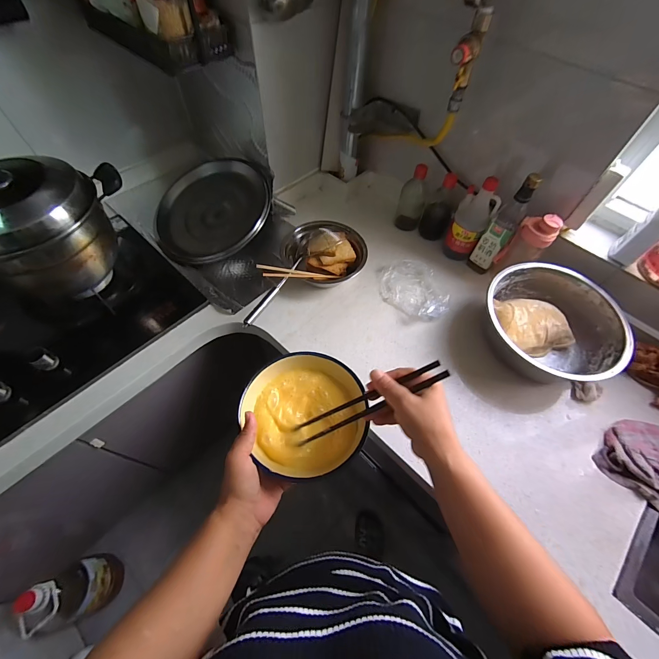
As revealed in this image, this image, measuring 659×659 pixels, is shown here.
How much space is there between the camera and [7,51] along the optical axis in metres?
0.76

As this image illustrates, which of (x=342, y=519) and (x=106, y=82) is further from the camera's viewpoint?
(x=342, y=519)

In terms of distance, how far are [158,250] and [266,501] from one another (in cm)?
79.0

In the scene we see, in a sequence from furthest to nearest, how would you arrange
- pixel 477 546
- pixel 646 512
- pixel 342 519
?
pixel 342 519 → pixel 646 512 → pixel 477 546

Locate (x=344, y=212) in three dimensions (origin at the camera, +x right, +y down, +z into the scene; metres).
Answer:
(0.049, -0.377, 1.030)

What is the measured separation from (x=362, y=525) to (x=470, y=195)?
1224mm

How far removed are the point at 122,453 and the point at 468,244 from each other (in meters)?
1.11

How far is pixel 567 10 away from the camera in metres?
0.65

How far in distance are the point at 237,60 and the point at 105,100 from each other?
20.53 inches

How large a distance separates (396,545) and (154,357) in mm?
1128

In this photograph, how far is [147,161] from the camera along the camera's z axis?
1.11m

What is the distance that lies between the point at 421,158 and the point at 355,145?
20.5cm

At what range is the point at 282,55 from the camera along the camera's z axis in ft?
2.39

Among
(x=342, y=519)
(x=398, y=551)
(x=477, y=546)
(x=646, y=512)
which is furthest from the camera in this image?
(x=342, y=519)

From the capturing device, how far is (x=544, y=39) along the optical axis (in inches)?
27.68

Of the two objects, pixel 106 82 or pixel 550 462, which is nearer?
pixel 550 462

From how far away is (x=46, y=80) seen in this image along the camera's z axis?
0.83 m

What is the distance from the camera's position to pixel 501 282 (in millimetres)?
774

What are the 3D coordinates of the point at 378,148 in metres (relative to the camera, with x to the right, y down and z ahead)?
(0.154, -0.567, 1.006)

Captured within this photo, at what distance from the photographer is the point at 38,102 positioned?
842 mm

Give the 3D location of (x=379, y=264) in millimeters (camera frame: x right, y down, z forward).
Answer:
(143, -185, 911)

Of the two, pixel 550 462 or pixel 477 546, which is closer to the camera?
pixel 477 546

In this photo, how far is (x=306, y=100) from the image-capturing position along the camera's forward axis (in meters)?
0.86
